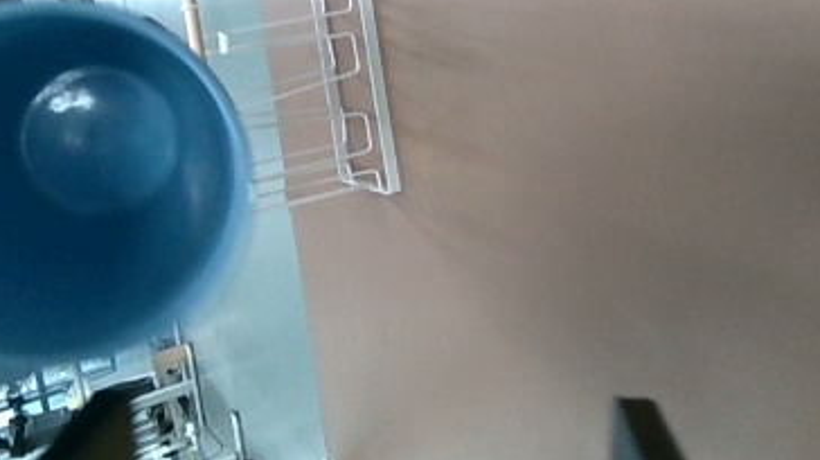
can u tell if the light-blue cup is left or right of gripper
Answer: left
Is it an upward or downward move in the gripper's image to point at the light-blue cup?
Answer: up
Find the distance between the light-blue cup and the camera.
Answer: about 0.235 metres
